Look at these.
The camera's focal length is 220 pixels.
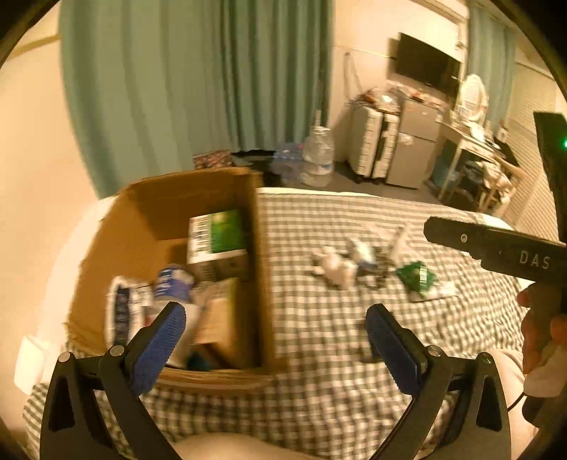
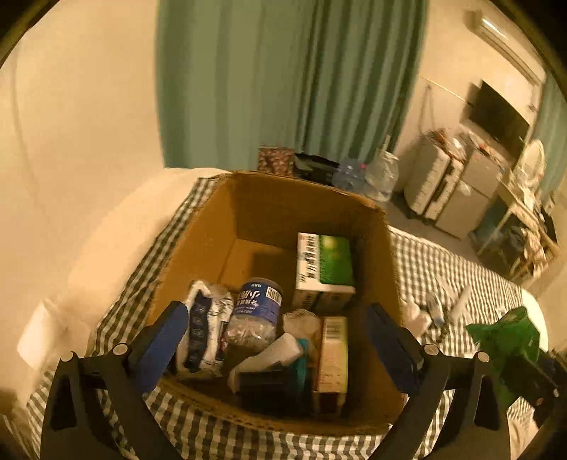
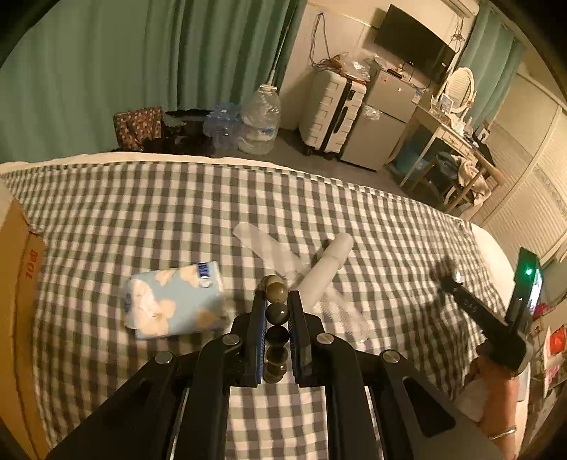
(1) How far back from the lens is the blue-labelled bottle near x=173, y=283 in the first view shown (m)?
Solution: 0.292
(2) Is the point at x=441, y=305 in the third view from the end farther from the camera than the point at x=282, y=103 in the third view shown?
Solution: No
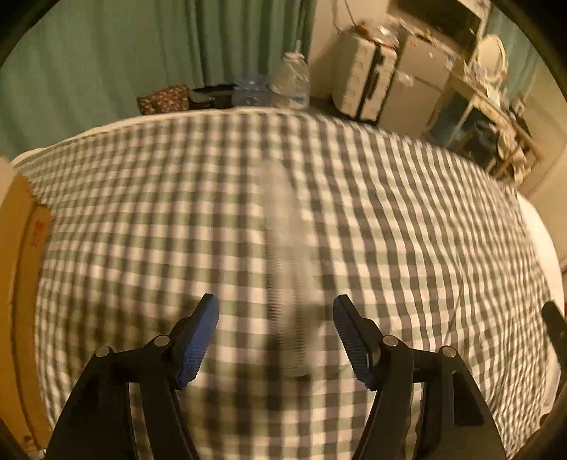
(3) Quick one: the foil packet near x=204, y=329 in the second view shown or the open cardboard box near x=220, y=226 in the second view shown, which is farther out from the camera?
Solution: open cardboard box
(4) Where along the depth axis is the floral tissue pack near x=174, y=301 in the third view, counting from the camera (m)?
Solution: 0.155
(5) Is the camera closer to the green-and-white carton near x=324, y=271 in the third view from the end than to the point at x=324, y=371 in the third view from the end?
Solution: No
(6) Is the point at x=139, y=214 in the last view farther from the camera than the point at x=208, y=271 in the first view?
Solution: No
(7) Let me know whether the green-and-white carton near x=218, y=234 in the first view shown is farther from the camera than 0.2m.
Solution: Yes
